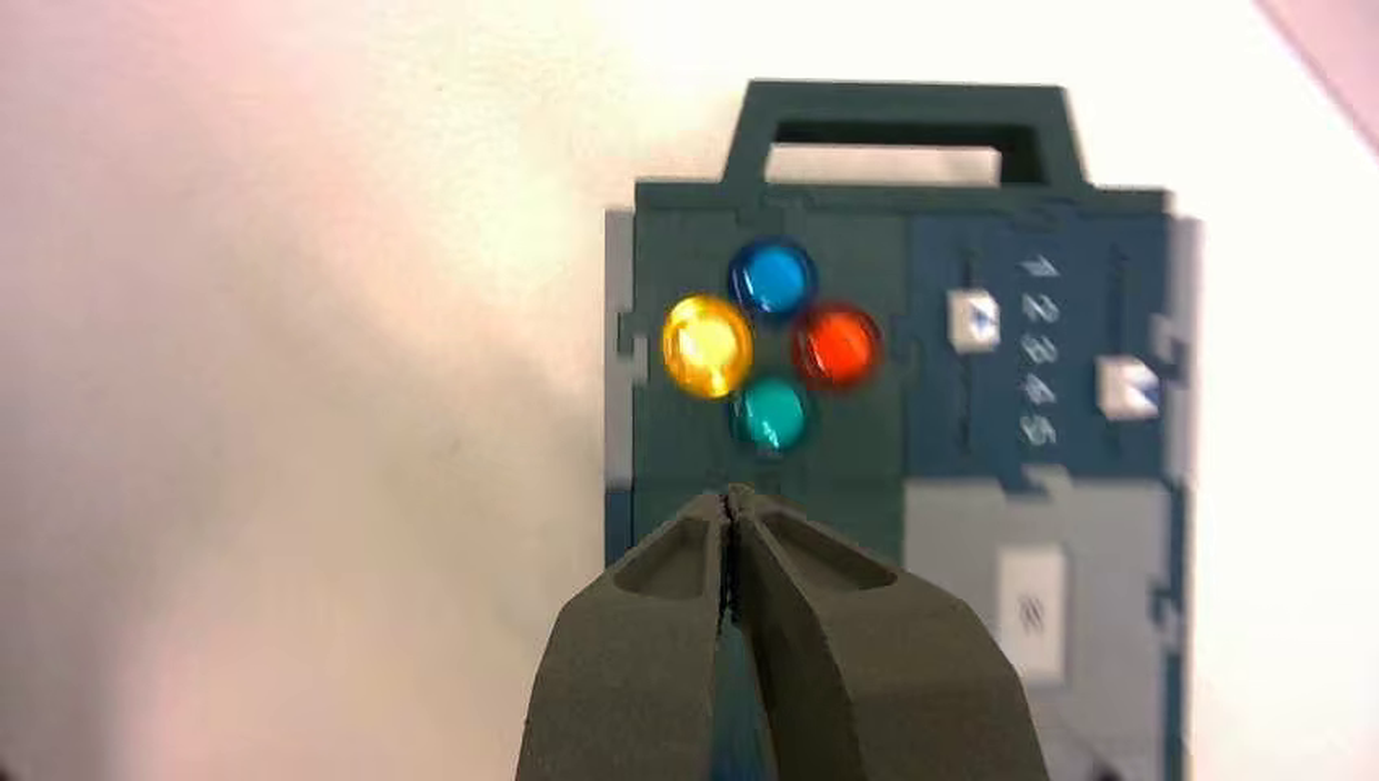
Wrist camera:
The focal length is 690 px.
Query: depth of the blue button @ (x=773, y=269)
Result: The camera is 9.7 inches from the blue button @ (x=773, y=269).
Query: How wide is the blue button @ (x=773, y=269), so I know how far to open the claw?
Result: Around 1.2 inches, I'd say.
